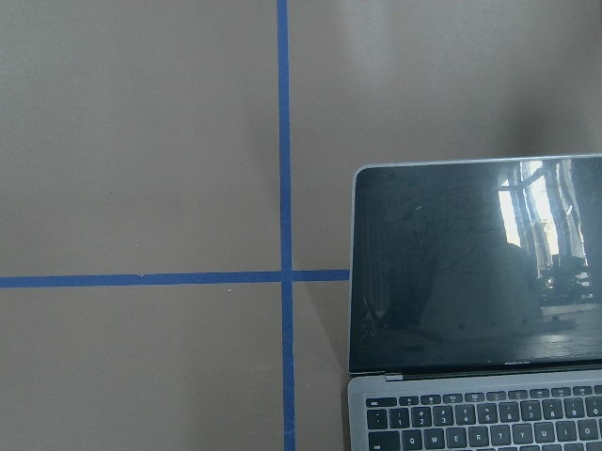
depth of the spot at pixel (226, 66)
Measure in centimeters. Maybe 42.8 cm.
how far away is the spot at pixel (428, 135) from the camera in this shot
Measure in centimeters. 41.8 cm, roughly.
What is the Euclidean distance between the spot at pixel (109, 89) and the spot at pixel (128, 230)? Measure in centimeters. I'd say 14.1 cm.
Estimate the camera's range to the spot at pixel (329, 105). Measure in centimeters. I'd say 42.3 cm.
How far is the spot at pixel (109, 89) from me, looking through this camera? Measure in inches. 16.8 in from the camera.
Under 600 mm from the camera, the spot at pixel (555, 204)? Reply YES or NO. YES
